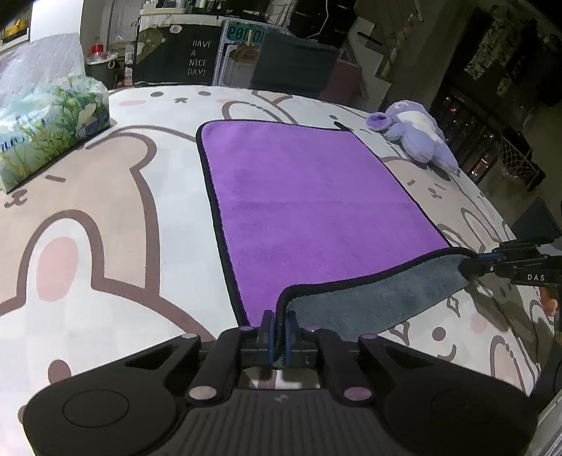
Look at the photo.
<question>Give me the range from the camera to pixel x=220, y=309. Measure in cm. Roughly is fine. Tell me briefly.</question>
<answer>About 18 centimetres.</answer>
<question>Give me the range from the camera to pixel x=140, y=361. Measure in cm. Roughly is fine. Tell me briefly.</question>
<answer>About 7 centimetres.</answer>
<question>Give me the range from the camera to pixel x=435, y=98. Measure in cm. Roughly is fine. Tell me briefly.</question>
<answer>About 227 centimetres.</answer>
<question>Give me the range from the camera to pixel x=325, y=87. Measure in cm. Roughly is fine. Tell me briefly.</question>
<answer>About 110 centimetres.</answer>
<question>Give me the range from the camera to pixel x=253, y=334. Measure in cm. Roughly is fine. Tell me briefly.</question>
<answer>About 11 centimetres.</answer>
